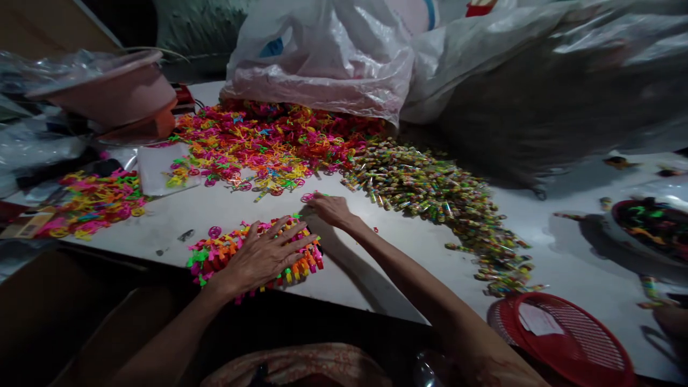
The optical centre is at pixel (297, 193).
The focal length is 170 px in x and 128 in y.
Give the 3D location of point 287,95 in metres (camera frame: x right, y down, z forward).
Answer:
(-0.029, -0.377, 0.493)

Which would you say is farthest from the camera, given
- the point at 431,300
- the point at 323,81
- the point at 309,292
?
the point at 323,81

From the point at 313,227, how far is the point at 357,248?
11.0cm

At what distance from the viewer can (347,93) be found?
17.41 inches

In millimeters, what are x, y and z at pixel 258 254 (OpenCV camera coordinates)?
(-56, 116, 250)

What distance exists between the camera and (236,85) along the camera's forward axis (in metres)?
0.559

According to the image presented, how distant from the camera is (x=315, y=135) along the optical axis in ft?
1.621

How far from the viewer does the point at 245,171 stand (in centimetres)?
51.7

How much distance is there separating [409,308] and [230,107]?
0.894 meters

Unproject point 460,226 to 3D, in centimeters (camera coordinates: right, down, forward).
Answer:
(38.5, 10.2, 40.5)

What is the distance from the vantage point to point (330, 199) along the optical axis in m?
0.359

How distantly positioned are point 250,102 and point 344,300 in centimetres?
78.1

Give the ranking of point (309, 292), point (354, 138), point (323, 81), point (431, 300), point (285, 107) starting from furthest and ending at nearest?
point (285, 107), point (354, 138), point (323, 81), point (309, 292), point (431, 300)

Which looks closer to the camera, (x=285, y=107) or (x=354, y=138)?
(x=354, y=138)

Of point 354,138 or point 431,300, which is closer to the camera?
point 431,300

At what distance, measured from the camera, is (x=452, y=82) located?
0.396 metres

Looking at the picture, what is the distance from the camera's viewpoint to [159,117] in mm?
540

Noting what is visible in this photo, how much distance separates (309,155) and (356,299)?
480 millimetres

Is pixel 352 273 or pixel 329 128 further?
pixel 329 128

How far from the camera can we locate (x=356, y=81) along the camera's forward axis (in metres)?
0.433

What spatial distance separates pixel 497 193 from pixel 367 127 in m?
0.446

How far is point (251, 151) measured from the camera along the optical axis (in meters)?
0.561

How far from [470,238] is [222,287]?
51.7cm
